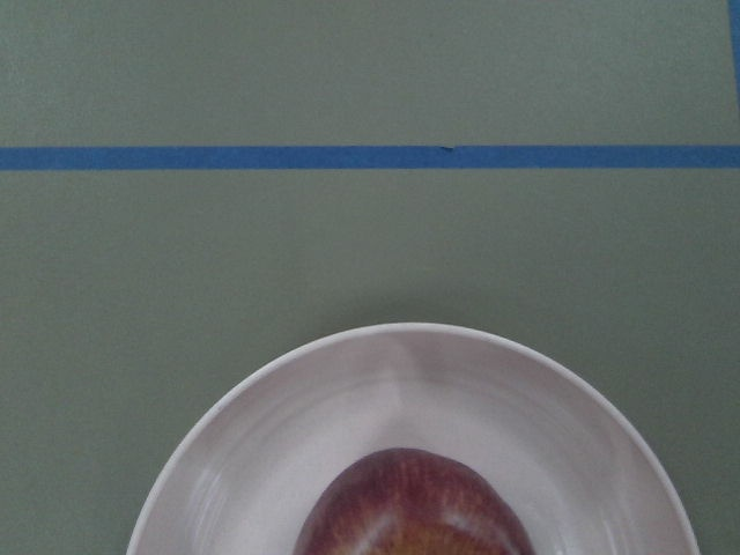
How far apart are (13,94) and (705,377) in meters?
0.31

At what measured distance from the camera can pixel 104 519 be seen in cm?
20.6

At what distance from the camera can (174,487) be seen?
7.35 inches

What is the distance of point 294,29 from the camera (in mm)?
231

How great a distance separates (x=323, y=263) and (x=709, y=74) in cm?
18.5

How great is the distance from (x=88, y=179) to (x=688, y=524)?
26.2cm

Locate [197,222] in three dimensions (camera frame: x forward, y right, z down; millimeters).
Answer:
(220, -71, -24)

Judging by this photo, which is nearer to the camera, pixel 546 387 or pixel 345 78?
pixel 546 387

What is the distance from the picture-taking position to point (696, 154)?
8.92 inches

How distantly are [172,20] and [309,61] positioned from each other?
0.06 meters

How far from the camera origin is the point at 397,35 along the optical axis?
0.757ft

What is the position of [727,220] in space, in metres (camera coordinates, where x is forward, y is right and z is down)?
(0.223, 0.149, -0.025)

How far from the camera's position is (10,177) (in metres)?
0.22

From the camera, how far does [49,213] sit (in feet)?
0.72

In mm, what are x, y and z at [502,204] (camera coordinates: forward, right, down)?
(223, 55, -31)

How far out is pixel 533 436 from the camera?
20.3 centimetres

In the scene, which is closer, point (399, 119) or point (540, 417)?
point (540, 417)

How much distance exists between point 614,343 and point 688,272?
0.143ft

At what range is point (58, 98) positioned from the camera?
22.6 centimetres

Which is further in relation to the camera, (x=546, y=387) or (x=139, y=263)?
(x=139, y=263)

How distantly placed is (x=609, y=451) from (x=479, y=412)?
0.157 feet
